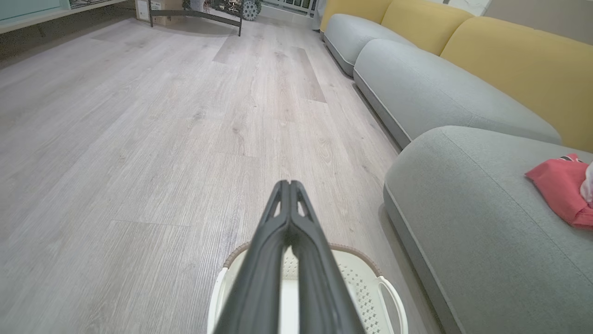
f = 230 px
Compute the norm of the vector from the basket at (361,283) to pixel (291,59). 1763 mm
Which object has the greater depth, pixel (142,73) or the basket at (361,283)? Pixel (142,73) is the farther one.
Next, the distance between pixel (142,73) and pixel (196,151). Close to 662 mm.
